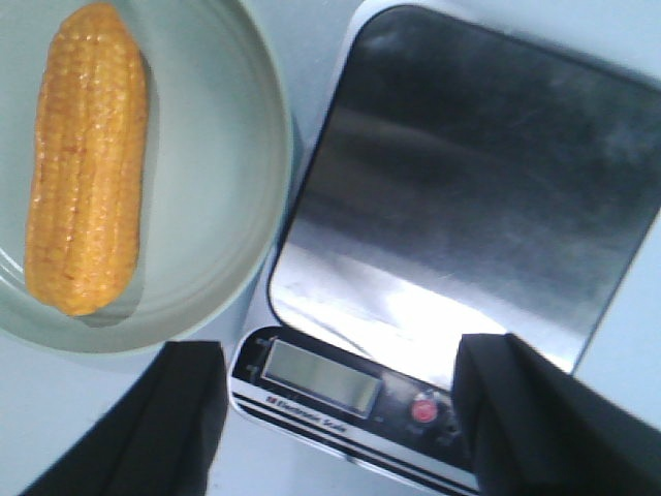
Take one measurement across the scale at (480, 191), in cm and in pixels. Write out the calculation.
True size ≈ 20.0 cm
Opposite edges: (374, 469), (534, 44)
Size in the image = sqrt((534 - 374)^2 + (469 - 44)^2) = 454 px
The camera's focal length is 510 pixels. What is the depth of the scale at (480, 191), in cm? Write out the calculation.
Distance = focal length * true size / size in the image = 510 * 20.0 / 454 = 22.5 cm
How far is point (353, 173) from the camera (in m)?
0.210
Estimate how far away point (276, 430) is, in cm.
24.9
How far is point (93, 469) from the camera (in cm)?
7.5
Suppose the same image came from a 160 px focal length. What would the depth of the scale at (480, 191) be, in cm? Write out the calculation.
Distance = focal length * true size / size in the image = 160 * 20.0 / 454 = 7.0 cm
